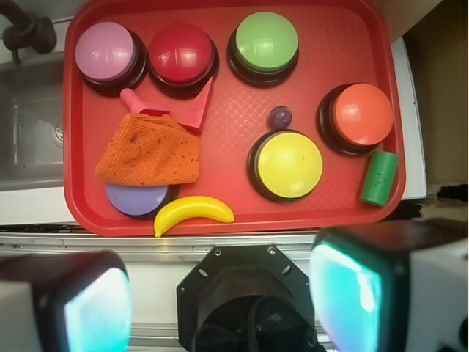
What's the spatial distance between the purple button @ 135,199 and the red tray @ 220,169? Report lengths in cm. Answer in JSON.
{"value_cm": 10}

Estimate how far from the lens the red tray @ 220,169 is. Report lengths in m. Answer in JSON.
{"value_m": 0.29}

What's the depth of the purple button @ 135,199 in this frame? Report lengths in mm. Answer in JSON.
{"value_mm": 260}

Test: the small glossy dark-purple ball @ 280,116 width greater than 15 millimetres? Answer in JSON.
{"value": true}

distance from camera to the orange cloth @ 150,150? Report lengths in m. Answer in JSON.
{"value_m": 0.23}

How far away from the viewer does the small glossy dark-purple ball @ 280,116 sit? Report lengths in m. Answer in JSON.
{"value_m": 0.27}

